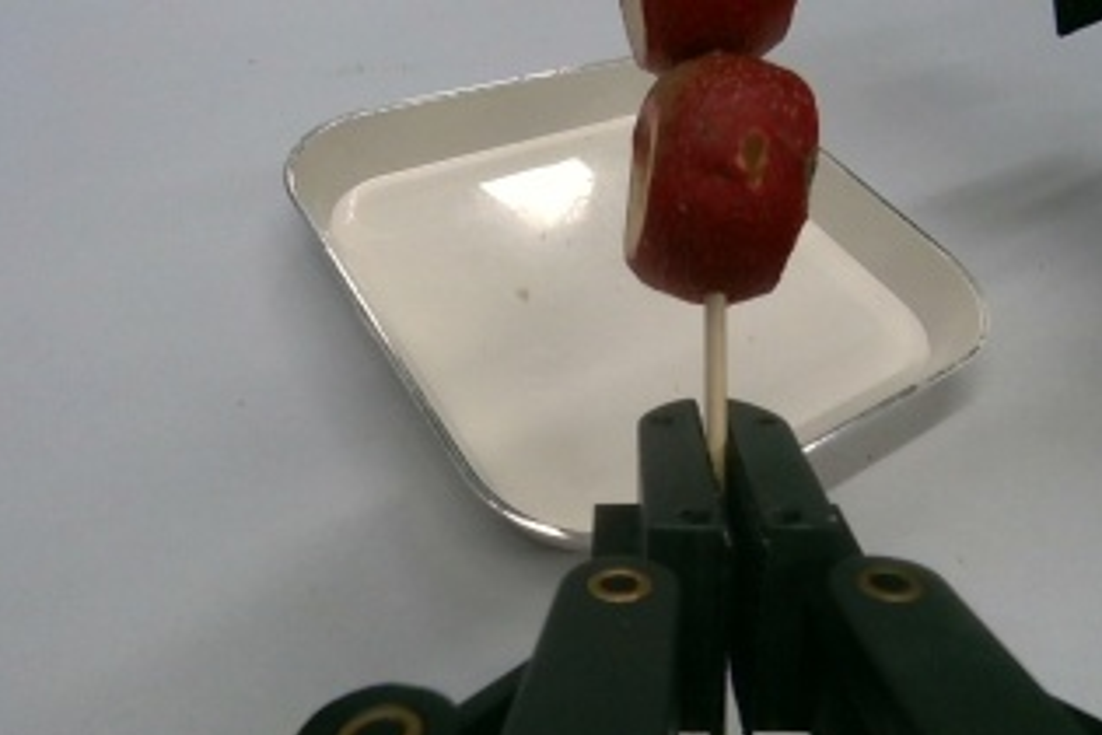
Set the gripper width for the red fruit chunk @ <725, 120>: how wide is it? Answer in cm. My estimate is 1.8 cm.
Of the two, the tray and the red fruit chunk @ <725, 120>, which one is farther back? The tray is farther.
